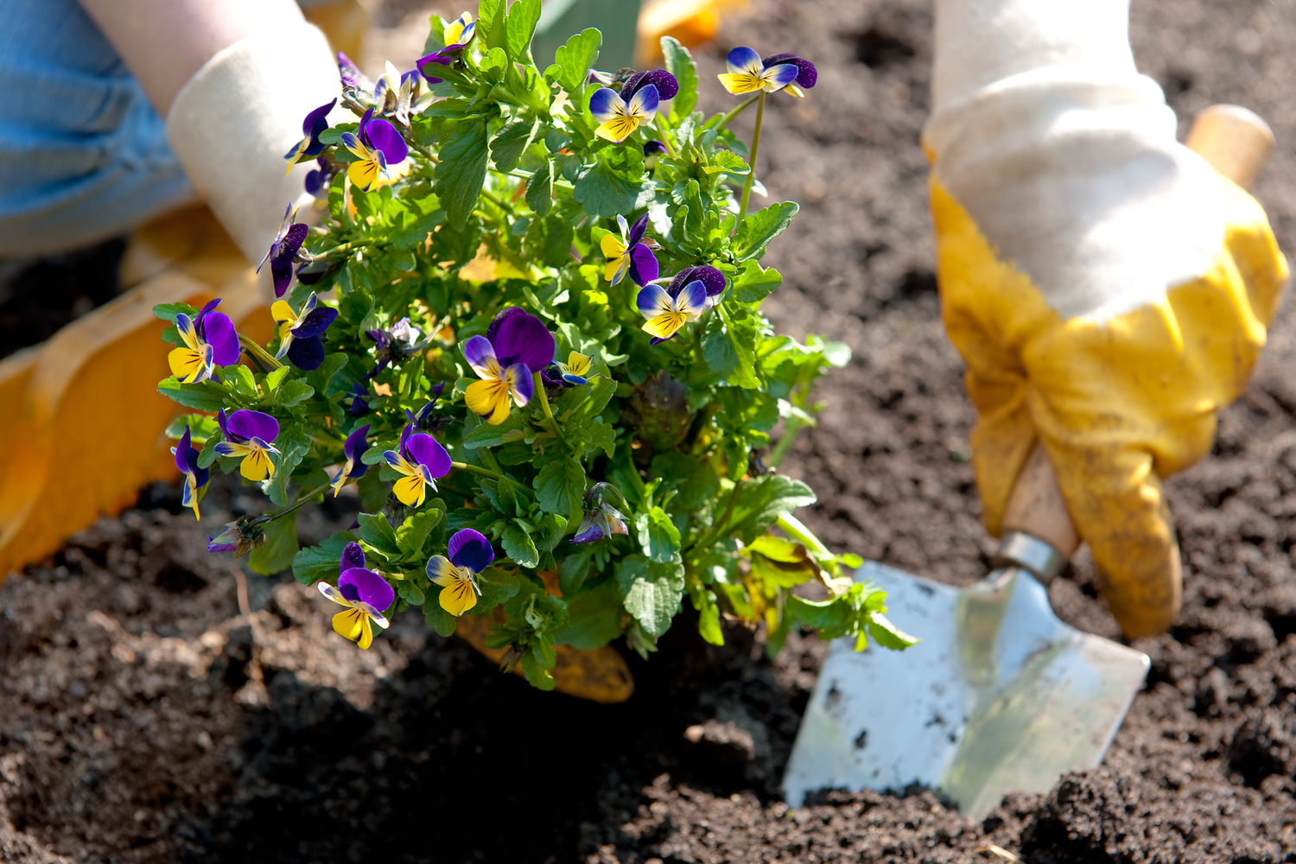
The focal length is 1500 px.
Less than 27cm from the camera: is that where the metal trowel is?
No.

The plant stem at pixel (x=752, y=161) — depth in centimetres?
Maybe 44.5cm.

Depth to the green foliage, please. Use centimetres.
Roughly 42.2cm.

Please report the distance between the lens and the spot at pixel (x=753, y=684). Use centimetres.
Somewhere near 59.6cm.

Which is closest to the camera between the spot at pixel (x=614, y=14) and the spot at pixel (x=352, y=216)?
That would be the spot at pixel (x=352, y=216).

